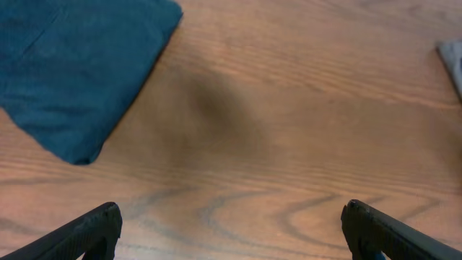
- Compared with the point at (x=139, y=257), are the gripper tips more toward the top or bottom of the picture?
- Top
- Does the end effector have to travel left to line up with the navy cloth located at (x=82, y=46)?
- Yes
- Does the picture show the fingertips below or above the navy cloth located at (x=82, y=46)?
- Below
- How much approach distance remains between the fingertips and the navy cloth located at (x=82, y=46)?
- 28.1 cm
